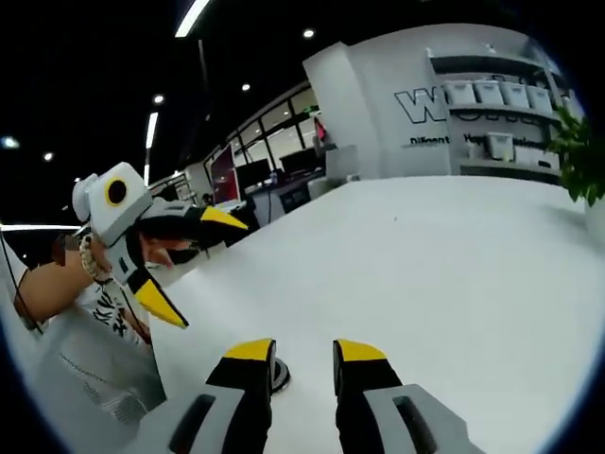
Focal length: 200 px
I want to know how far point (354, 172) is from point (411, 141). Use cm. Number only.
84.9
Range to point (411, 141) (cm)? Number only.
193.1
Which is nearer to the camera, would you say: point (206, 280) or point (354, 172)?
point (206, 280)
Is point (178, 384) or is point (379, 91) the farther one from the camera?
point (379, 91)
